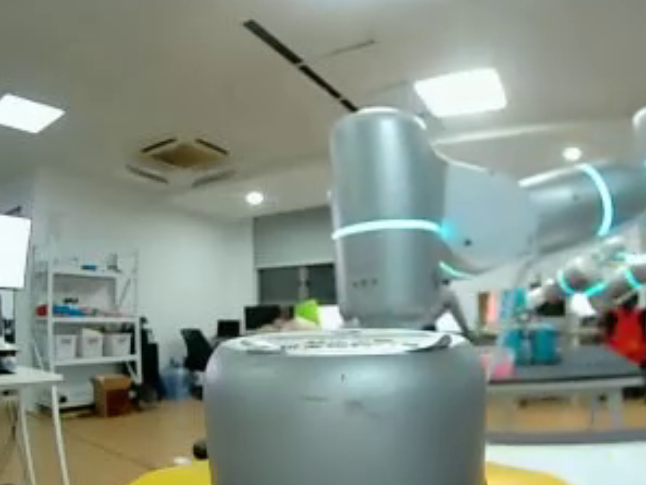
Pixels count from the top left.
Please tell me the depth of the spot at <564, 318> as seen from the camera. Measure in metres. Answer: I'd say 4.257 m.
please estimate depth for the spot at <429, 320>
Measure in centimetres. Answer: It's 39.2 cm away.
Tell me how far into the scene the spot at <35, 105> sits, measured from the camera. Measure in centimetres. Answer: I'd estimate 300.8 cm.
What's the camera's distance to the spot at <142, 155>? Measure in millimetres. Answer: I'd estimate 4332 mm.
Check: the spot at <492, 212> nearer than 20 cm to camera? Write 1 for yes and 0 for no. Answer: 0
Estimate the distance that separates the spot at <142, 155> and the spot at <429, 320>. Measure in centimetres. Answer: Close to 448.1 cm.
